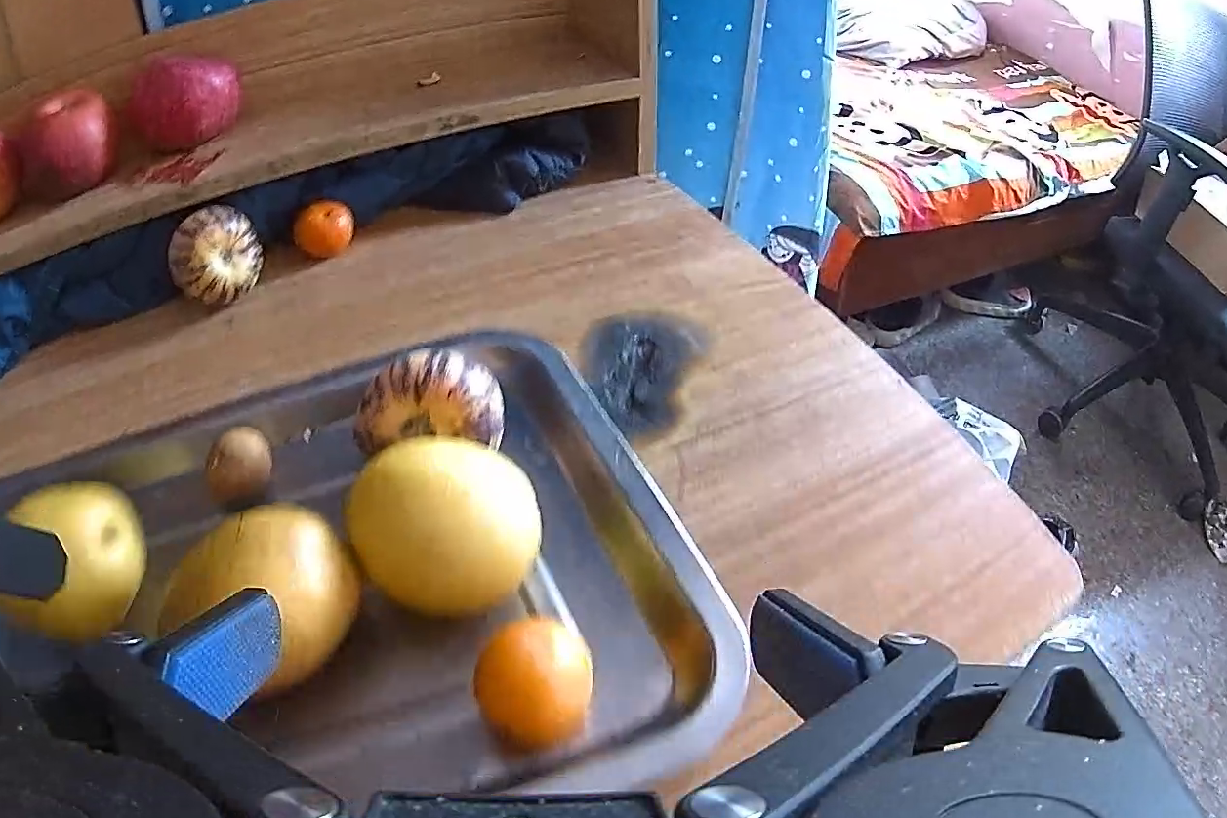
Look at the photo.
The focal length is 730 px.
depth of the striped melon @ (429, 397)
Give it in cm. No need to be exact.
around 24 cm
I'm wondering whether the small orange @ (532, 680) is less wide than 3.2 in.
yes
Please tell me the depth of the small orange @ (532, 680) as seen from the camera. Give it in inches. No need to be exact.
around 7 in
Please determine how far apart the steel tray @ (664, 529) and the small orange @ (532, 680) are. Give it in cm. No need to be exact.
around 7 cm
